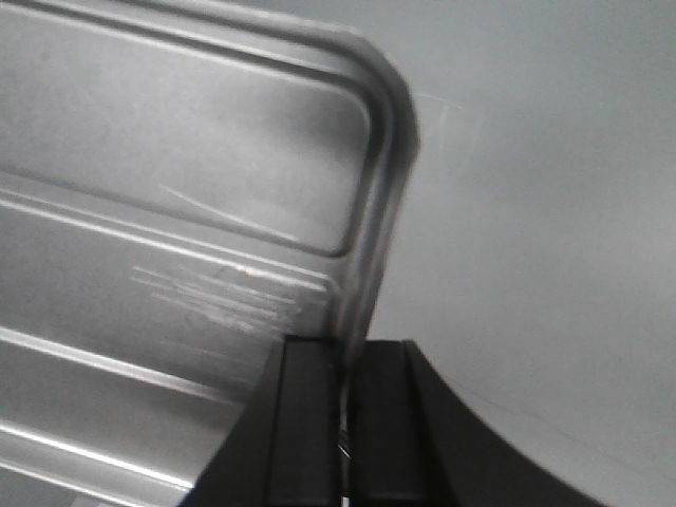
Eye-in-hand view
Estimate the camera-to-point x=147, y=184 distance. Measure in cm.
I'd estimate 11.4 cm.
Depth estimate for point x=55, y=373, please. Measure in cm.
Looks like 13.7 cm.
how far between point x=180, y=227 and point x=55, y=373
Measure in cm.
5.7 cm or so.
